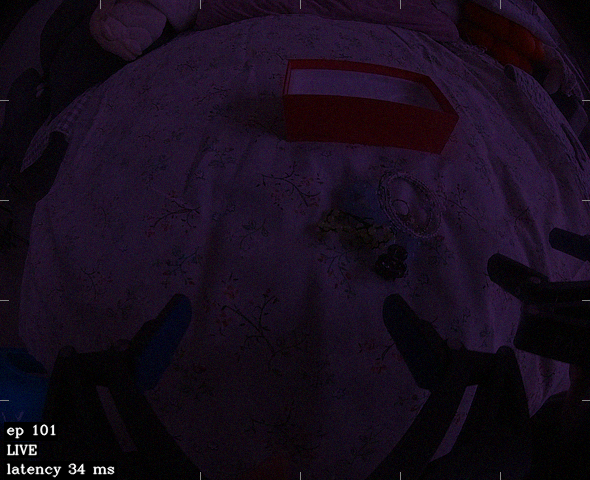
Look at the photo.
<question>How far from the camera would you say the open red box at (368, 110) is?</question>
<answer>Approximately 17.5 cm.</answer>
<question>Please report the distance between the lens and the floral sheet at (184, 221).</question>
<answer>It's about 18.5 cm away.</answer>
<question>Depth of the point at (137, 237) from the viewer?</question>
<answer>It's 17.8 cm away.</answer>
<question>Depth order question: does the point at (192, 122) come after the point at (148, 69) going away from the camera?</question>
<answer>nope</answer>
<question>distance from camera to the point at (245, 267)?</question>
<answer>About 16.1 cm from the camera.</answer>
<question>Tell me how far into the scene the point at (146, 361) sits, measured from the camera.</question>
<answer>5.9 cm or so.</answer>
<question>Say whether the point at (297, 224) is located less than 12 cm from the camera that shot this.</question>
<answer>nope</answer>
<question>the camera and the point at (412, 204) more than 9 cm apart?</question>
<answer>yep</answer>
